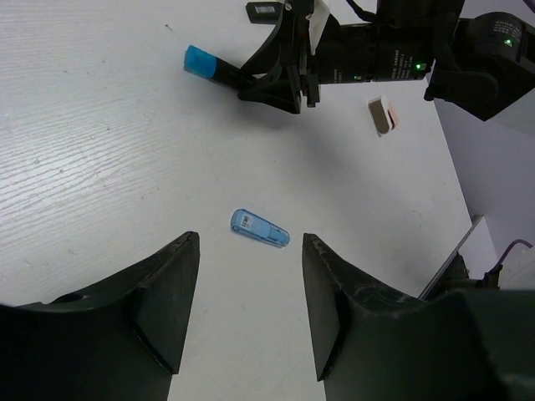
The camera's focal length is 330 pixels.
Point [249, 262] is 0 cm above the table.
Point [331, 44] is 14 cm above the table.
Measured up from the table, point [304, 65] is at 12 cm.
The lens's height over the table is 33 cm.
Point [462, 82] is 22 cm above the table.
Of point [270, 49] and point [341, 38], point [270, 49] is lower.
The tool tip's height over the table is 21 cm.
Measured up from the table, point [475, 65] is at 23 cm.
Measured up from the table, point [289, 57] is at 12 cm.
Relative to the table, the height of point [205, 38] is 0 cm.
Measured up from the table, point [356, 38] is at 15 cm.
